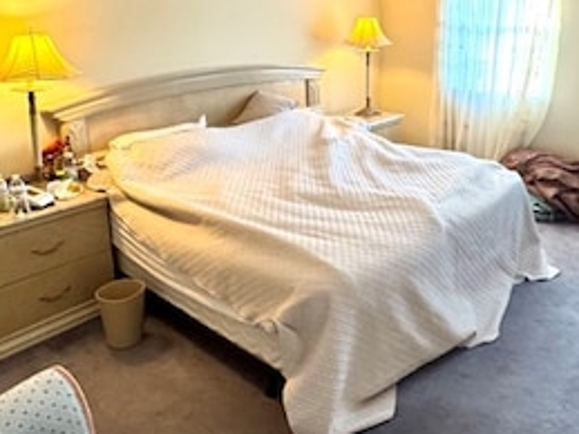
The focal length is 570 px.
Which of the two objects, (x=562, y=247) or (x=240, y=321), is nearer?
(x=240, y=321)

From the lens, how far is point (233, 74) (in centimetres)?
406

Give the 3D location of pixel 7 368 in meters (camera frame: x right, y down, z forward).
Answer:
(-1.27, 0.65, 3.01)

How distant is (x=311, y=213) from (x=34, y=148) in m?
1.66

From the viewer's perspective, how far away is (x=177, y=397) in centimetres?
271

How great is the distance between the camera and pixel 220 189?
9.86 ft

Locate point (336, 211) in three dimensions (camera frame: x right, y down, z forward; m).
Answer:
(0.25, -0.05, 2.78)

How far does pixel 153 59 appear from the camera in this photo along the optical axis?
3.70 metres

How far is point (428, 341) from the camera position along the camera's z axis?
2.55 m

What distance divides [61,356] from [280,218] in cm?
127

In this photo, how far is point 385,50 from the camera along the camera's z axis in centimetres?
530

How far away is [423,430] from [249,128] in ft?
6.71

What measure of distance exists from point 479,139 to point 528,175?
2.11ft

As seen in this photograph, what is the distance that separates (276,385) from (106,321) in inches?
37.0

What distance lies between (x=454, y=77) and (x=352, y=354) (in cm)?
332

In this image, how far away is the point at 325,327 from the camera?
7.37 feet

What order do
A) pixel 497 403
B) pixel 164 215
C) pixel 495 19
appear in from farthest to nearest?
pixel 495 19
pixel 164 215
pixel 497 403

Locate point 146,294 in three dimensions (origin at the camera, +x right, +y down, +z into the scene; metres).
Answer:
(-0.74, 0.38, 3.35)

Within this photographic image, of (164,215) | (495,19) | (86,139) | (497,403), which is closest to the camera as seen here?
(497,403)

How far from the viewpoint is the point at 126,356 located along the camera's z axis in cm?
302

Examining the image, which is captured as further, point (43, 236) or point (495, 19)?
point (495, 19)

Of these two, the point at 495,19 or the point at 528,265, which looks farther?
the point at 495,19

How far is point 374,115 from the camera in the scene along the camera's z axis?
16.6 feet
